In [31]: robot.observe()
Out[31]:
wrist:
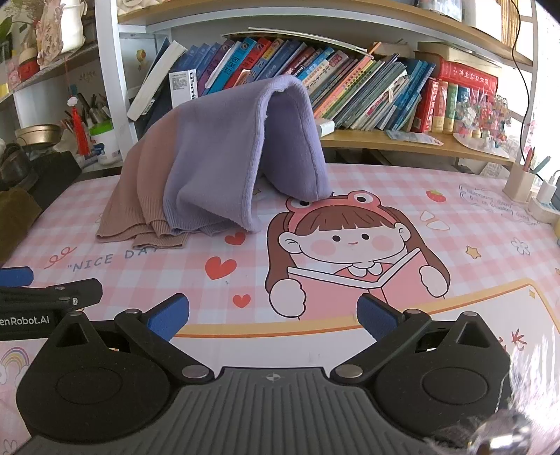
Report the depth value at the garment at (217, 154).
27.8 centimetres

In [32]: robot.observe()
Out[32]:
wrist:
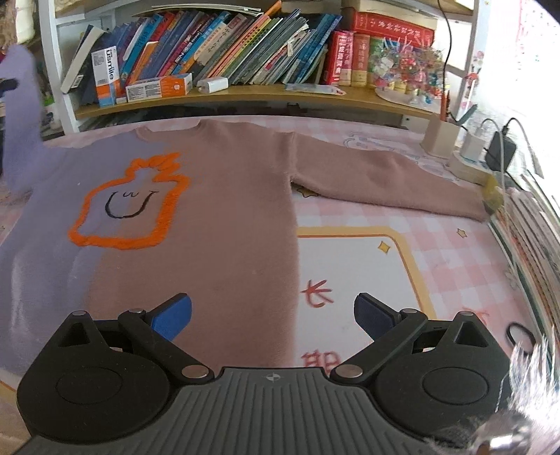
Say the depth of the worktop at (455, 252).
23.8 centimetres

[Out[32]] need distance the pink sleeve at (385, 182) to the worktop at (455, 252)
12.6 centimetres

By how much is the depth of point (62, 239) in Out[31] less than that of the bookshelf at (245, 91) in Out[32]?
15.8 centimetres

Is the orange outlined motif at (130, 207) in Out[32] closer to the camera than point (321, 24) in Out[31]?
yes

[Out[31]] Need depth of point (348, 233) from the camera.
30.3 centimetres

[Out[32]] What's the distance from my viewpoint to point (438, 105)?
46.9 centimetres

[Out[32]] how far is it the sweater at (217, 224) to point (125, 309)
11.7 centimetres

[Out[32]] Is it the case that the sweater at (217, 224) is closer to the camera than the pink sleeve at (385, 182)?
yes

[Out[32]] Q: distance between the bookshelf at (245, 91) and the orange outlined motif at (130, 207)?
34.7 centimetres

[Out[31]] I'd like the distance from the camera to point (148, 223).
30.0 centimetres

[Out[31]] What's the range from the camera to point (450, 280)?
23.4 centimetres

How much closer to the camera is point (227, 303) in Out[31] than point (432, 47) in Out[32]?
16.9 centimetres

